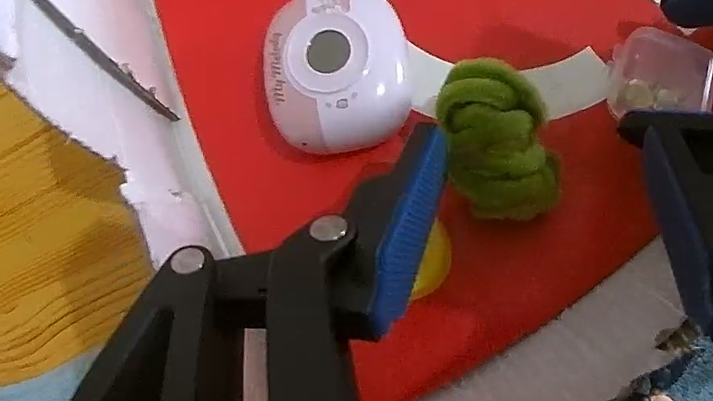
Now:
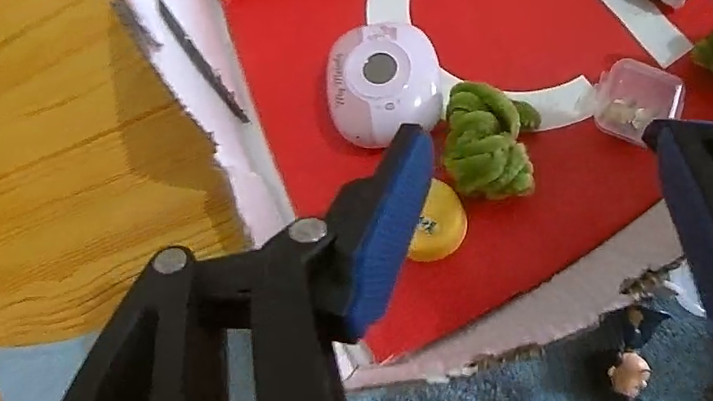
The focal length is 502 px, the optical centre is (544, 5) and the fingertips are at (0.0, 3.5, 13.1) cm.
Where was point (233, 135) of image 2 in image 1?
[153, 141]
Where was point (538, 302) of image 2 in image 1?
[553, 347]
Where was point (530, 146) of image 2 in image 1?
[542, 140]
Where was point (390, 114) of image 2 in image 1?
[344, 114]
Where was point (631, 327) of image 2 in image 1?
[661, 369]
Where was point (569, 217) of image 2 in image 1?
[584, 232]
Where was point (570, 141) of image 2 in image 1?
[580, 133]
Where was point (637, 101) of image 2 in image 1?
[659, 81]
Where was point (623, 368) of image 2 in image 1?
out of view
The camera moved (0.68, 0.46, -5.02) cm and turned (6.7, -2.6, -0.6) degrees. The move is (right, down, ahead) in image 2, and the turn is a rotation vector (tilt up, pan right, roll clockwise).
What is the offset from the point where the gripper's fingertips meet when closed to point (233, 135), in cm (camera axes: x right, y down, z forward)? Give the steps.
Match in image 1: (153, 141)
Lens distortion: too large to triangulate
Depth: about 16.5 cm
Right of the camera: about -12.2 cm
Down from the camera: about 5.1 cm
Offset = (right, down, depth) - fingertips = (-12.2, 5.1, 16.5) - (0.0, 3.5, 13.1) = (-12.2, 1.6, 3.4) cm
Would the fingertips close on that exact spot? no
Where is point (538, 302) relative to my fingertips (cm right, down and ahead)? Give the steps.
Match in image 1: (553, 347)
Lens distortion: too large to triangulate
Depth: about 15.2 cm
Right of the camera: about -0.2 cm
Down from the camera: about 10.3 cm
Offset = (right, down, depth) - fingertips = (-0.2, 10.3, 15.2) - (0.0, 3.5, 13.1) = (-0.2, 6.8, 2.1) cm
Would the fingertips close on that exact spot? no
